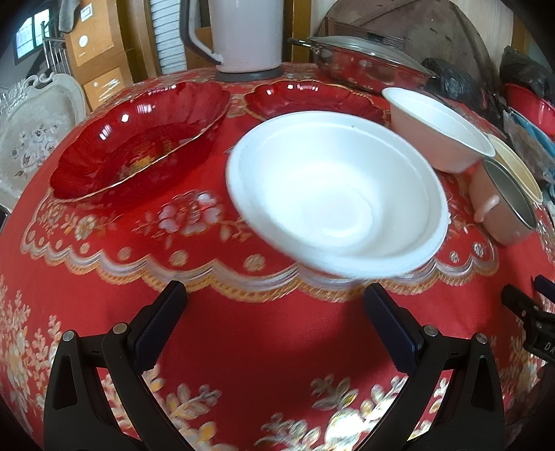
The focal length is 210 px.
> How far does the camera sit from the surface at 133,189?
It's about 12.9 cm away.
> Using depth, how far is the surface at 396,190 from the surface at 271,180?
About 8.7 cm apart.
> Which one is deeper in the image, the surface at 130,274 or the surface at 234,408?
The surface at 130,274 sits farther back.
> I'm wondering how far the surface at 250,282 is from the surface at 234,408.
7.2 cm
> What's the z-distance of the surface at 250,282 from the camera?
About 11.8 cm.
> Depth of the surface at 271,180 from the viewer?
That's 13.1 cm.
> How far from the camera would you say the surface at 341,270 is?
The surface at 341,270 sits about 7.4 cm away.
